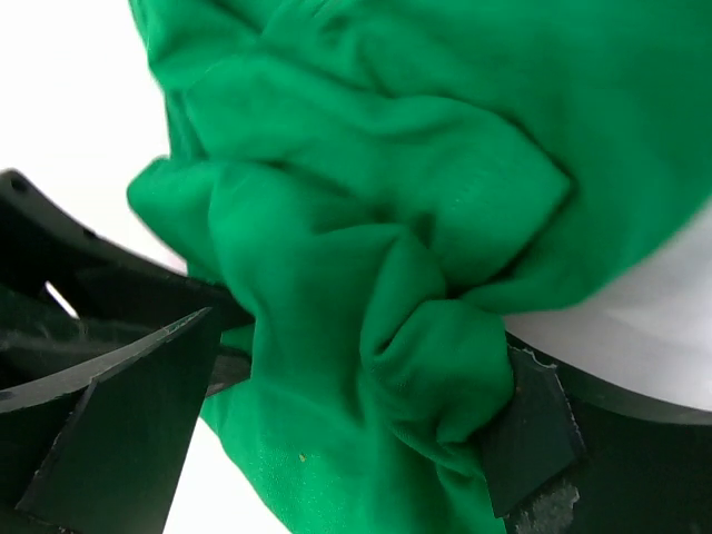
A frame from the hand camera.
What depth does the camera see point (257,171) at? approx. 5.9 in
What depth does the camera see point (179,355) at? approx. 4.7 in
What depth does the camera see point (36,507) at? approx. 2.7 in
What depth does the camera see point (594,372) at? approx. 4.9 in
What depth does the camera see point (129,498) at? approx. 3.7 in
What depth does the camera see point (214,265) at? approx. 7.6 in
